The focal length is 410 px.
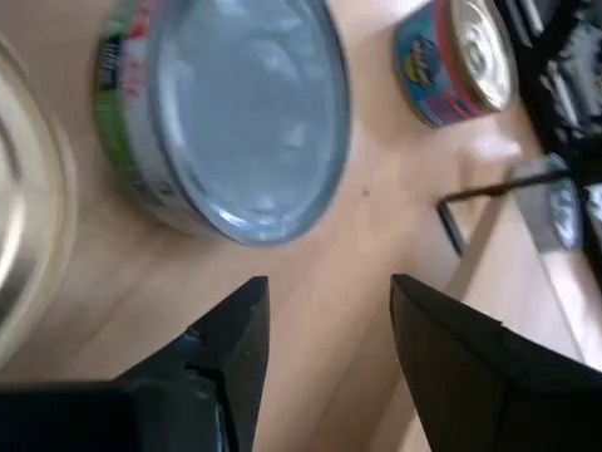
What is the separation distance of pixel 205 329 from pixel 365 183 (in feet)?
0.522

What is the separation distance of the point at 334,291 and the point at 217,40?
118mm

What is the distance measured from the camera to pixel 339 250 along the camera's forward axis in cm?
19.6

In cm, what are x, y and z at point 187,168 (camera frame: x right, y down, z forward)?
(-2.9, -1.5, 10.4)

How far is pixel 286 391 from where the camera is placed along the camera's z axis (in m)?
0.162

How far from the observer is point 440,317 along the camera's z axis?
8.1cm

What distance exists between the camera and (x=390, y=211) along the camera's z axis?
232 millimetres

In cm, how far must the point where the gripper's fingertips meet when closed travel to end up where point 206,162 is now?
4.8

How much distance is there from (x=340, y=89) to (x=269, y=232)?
65mm

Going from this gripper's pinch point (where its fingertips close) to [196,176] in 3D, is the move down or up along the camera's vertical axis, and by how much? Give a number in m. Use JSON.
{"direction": "up", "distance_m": 0.031}

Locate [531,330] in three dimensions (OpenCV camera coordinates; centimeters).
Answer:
(12.7, 5.8, 22.9)

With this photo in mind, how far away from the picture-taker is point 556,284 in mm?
414

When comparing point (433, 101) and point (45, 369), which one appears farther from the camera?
point (433, 101)

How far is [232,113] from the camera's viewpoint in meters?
0.119

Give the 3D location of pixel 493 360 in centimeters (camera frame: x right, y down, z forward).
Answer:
(3.0, 2.1, 6.4)

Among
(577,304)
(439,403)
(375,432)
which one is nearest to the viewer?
(439,403)

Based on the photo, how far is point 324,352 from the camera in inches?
7.08

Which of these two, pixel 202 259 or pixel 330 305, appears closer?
pixel 202 259

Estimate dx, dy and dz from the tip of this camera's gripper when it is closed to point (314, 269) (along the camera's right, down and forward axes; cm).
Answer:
(-0.1, 0.1, 7.4)

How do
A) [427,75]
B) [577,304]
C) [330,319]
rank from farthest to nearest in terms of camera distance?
[577,304] → [427,75] → [330,319]

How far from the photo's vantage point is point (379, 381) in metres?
0.204

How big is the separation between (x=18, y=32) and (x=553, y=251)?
15.15 inches

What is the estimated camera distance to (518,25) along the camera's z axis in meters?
0.401

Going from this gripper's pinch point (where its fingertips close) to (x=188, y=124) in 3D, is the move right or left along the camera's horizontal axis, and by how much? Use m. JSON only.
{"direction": "left", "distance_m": 0.036}

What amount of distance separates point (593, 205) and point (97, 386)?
56.4 centimetres

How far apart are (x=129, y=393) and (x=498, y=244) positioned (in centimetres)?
21.9
